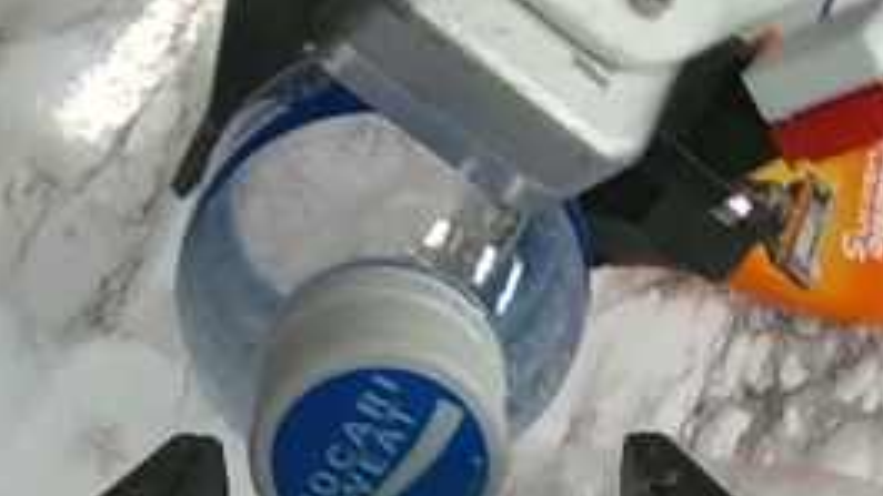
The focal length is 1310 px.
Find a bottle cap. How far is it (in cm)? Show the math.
Pixel: (378, 431)
Opposite edges: (254, 414), (504, 414)
Span in the image = 504 - 254 = 250 px
True span ≈ 2.8 cm
Depth = focal length · true span / span in the image = 1310 · 2.8 / 250 = 14.7 cm
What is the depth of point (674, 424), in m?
0.581
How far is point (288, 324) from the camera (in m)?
0.153
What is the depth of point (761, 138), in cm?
16.9
